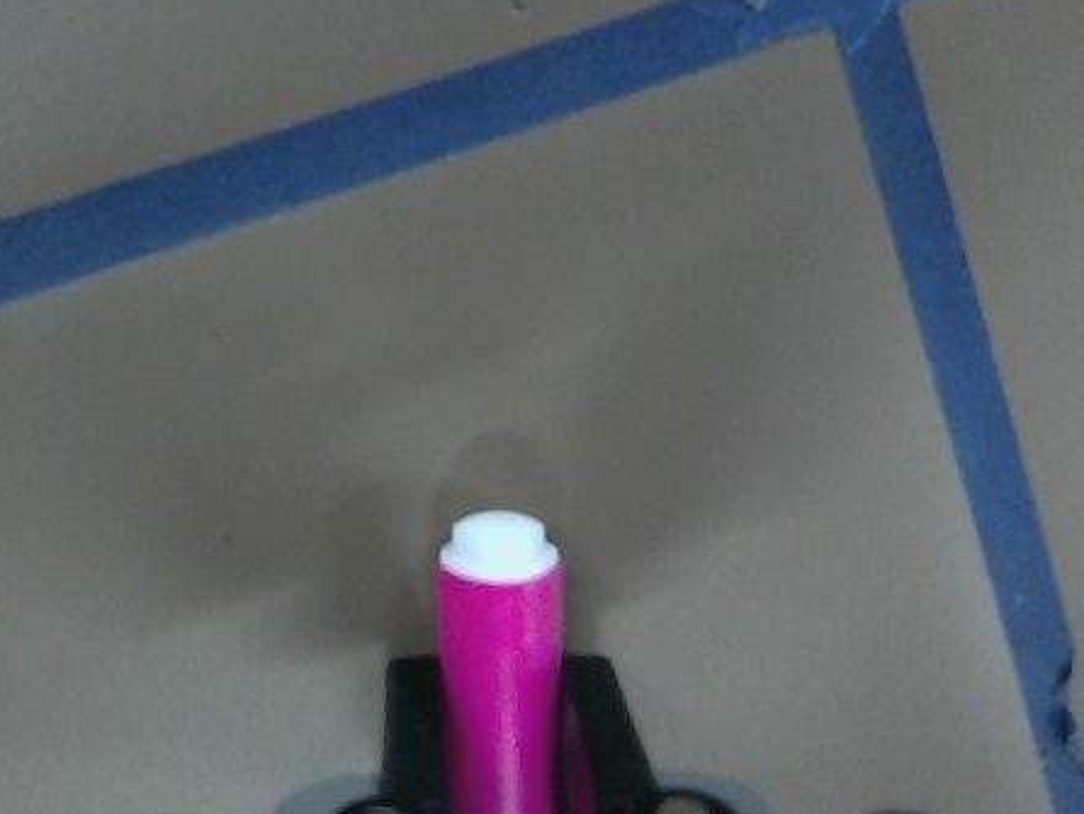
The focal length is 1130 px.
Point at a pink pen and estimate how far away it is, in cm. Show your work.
Location: (501, 715)
Opposite edges: (443, 708), (560, 708)
Span in pixels = 560 - 443 = 117 px
Physical span ≈ 1.5 cm
Depth = focal length * physical span / span in pixels = 1130 * 1.5 / 117 = 14.5 cm
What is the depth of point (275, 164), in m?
0.15
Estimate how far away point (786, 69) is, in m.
0.15
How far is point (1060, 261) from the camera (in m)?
0.16
